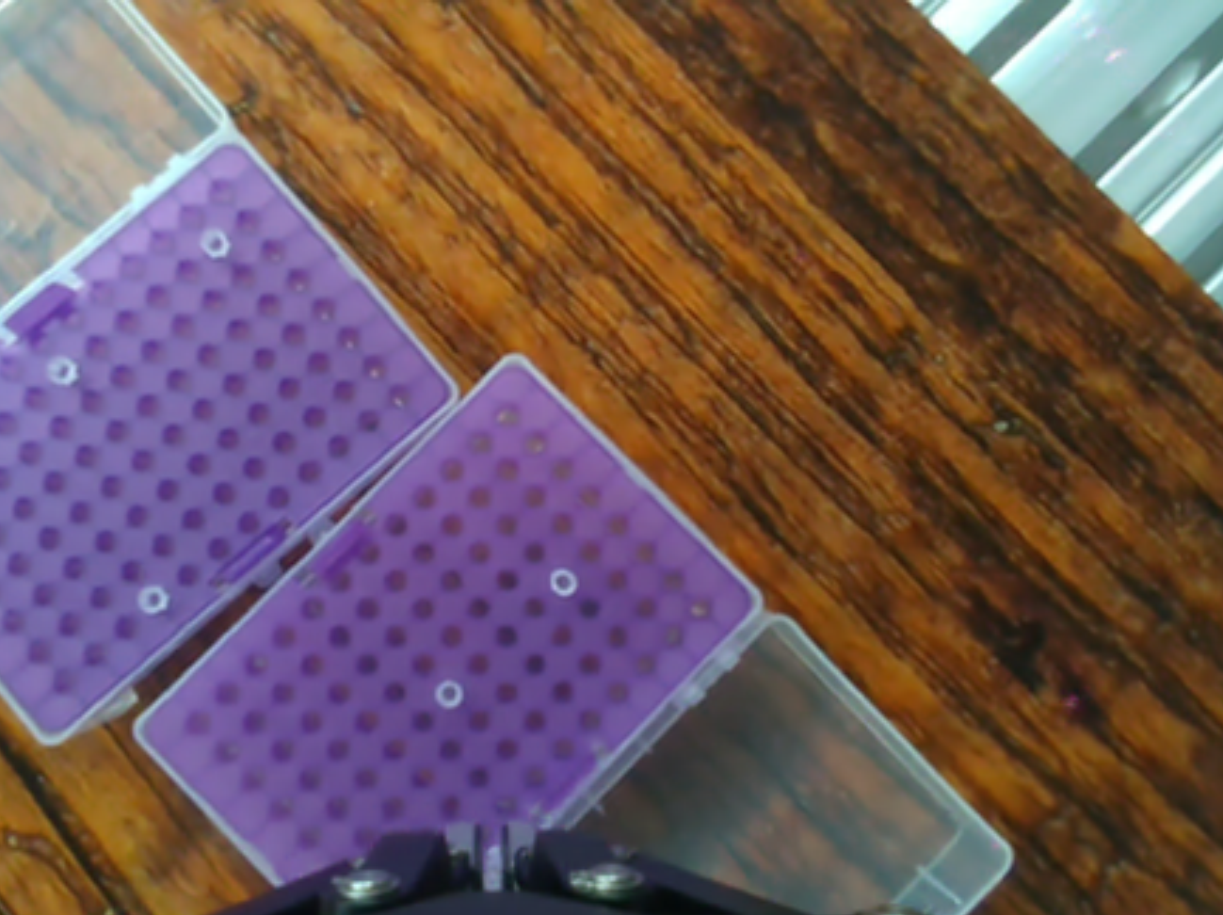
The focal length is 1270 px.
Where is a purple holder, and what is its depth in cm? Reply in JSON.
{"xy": [114, 461], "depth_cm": 28.6}
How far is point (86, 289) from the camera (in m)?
0.29
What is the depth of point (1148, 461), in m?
0.33
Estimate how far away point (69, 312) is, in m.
0.29
